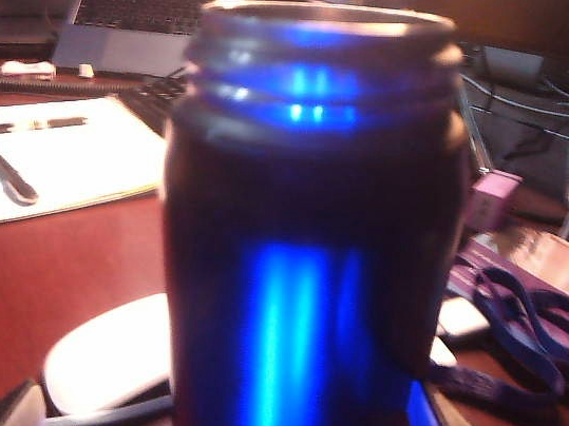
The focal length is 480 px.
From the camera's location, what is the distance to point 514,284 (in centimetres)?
32.6

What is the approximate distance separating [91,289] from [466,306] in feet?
0.809

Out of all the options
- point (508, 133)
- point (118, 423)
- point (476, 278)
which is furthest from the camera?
point (508, 133)

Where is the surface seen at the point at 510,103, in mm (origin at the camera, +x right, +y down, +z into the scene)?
(397, -193, 855)

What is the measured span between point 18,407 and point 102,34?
0.859 m

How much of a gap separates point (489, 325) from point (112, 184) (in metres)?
0.330

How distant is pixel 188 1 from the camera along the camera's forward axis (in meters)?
0.861

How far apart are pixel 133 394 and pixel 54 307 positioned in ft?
0.323

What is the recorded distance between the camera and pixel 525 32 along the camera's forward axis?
509 millimetres

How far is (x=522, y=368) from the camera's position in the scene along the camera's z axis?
284 millimetres

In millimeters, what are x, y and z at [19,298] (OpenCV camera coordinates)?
(-170, 55, 307)

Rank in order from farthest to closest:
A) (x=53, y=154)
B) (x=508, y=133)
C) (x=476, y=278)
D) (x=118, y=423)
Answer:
(x=508, y=133), (x=53, y=154), (x=476, y=278), (x=118, y=423)

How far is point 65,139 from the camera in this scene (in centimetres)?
52.5

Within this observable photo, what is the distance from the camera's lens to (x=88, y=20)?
0.846 meters

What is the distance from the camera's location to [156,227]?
398mm

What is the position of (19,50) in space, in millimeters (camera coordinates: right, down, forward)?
(-483, -298, 860)

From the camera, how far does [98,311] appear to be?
0.302 metres

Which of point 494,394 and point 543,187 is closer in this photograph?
point 494,394

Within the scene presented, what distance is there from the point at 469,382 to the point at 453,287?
0.290 ft

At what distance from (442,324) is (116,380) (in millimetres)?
195

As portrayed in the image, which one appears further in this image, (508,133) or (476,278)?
(508,133)

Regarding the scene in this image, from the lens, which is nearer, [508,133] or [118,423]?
[118,423]

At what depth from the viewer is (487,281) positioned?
32.5 centimetres
